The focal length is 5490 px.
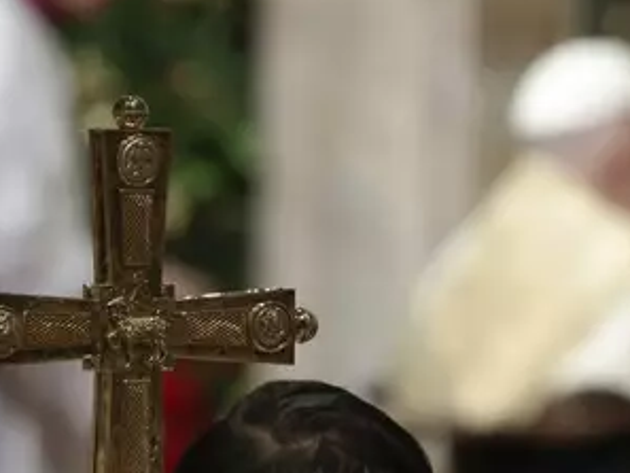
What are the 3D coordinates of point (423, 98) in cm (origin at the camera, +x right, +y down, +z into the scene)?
(24, -30, 1210)

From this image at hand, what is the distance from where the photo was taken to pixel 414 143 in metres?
12.1

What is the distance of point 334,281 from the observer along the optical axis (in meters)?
12.1

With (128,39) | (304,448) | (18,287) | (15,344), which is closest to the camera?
(304,448)

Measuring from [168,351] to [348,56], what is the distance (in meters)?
7.59

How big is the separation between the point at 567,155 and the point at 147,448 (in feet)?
17.7

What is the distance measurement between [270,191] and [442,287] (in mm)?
2271

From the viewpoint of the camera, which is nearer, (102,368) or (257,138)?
(102,368)

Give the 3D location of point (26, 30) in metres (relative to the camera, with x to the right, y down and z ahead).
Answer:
(-0.47, -0.33, 8.87)

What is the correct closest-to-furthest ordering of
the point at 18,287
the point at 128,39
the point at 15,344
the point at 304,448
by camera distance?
the point at 304,448, the point at 15,344, the point at 18,287, the point at 128,39

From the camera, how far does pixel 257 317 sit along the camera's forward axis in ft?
15.4

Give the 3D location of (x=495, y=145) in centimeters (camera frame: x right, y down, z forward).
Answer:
(40, -20, 1218)

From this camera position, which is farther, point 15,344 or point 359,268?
point 359,268

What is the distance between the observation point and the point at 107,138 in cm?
446

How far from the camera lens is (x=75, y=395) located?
28.2ft

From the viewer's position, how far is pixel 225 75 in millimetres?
11175

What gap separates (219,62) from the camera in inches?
440

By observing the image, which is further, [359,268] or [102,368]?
[359,268]

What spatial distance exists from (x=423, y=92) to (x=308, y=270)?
18.5 inches

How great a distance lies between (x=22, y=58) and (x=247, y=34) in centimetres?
332

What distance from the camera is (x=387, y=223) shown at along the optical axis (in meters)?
12.1

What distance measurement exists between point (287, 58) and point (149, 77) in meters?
1.23

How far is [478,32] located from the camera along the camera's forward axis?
39.7ft
